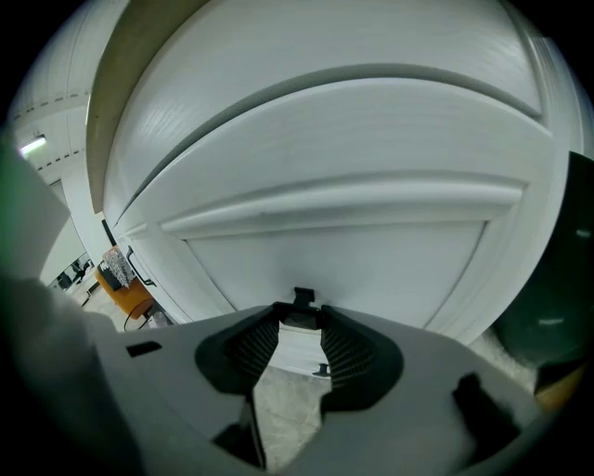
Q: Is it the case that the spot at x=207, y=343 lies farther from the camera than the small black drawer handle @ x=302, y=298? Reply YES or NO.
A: NO
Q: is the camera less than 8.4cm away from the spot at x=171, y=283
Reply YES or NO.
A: NO
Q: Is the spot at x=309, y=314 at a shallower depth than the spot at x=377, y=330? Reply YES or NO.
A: NO
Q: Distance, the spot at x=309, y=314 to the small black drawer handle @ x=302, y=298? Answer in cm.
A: Around 2.2cm, point to point.
